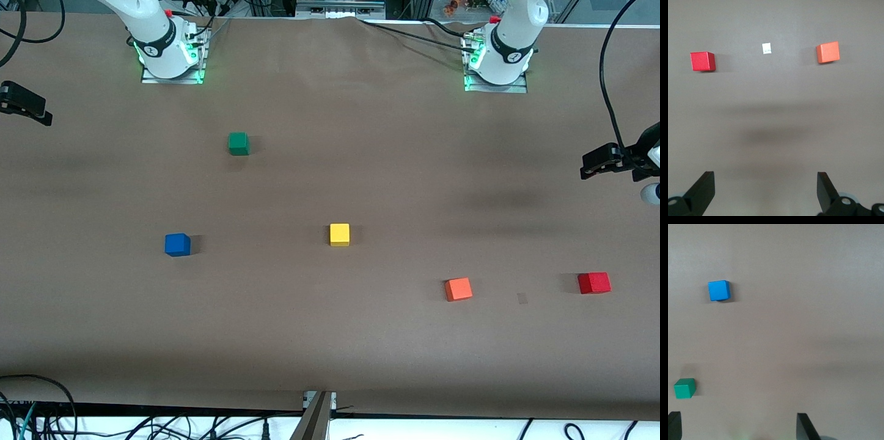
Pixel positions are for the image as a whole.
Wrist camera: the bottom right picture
how far should the hand go to the side and up or down to be in front of the blue cube at 719,291
Answer in a sentence. The planar move that aligns the end effector with the blue cube at 719,291 is 7.8 centimetres left and 16.5 centimetres up.
Report the distance the blue cube at 719,291 lies ahead of the fingertips along the gripper's heading. Answer in a sentence. Counting only the direction the gripper points, the blue cube at 719,291 is ahead of the jaw tips by 38.6 centimetres.
